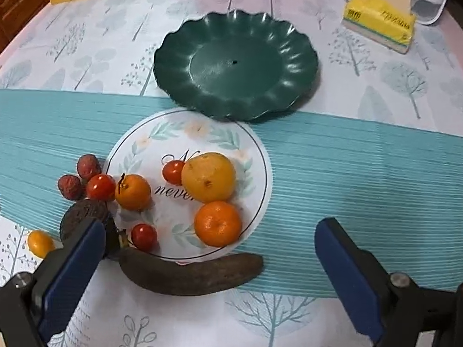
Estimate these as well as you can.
Q: Is the large yellow-orange fruit @ x=207, y=176 under 0.03 metres wide? (Y/N)
A: N
Q: Vertically in the frame, which direction is the dark green scalloped plate @ x=241, y=65 from the large yellow-orange fruit @ x=207, y=176: down or up?
A: up
Q: The dark green scalloped plate @ x=241, y=65 is staying where it is; to get the large yellow-orange fruit @ x=207, y=176 there, must it go farther from the camera or closer to it?
A: farther
